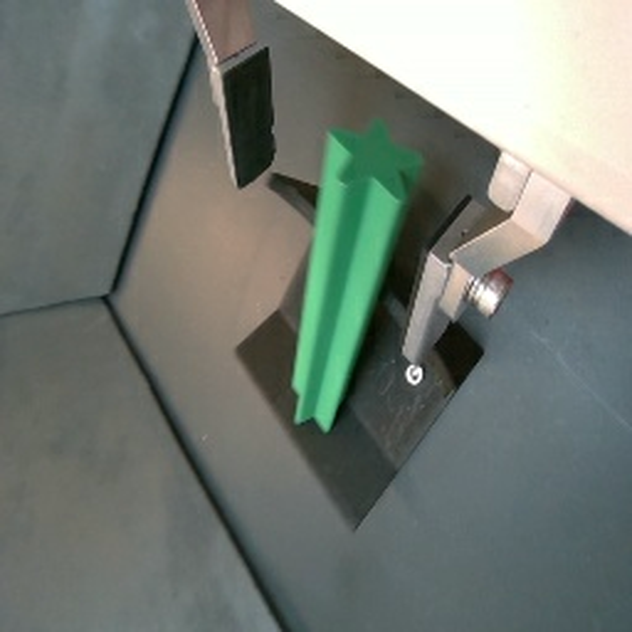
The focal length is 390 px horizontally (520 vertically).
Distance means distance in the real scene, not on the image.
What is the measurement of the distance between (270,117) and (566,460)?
0.645ft

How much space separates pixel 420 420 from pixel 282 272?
0.415 feet

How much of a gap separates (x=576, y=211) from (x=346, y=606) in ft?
0.792

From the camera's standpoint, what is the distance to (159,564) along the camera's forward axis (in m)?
0.318

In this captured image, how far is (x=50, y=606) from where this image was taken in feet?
1.010

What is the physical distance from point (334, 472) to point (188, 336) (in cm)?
17.6

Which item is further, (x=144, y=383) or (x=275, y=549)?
(x=144, y=383)

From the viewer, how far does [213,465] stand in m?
0.343

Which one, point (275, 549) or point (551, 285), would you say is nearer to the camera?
point (551, 285)

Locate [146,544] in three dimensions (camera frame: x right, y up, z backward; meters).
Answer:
(-0.137, -0.145, -0.324)

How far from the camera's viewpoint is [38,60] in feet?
1.026

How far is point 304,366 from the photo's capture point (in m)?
0.218

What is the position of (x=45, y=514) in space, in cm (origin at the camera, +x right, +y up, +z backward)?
(-23.0, -13.0, -33.3)

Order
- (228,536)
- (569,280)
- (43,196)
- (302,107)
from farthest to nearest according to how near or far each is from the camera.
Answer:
(43,196) > (228,536) > (302,107) > (569,280)

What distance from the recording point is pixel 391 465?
9.64 inches

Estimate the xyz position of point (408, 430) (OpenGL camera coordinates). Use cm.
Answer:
(6.2, -5.3, -23.9)

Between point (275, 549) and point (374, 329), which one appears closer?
point (374, 329)

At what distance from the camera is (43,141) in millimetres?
338

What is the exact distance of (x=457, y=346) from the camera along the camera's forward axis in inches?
7.76

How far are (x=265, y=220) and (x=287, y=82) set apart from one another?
0.076 m

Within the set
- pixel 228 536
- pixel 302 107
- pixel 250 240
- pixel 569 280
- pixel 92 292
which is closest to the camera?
pixel 569 280

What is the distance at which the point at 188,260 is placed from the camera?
0.343 m

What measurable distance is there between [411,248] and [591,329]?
0.098m
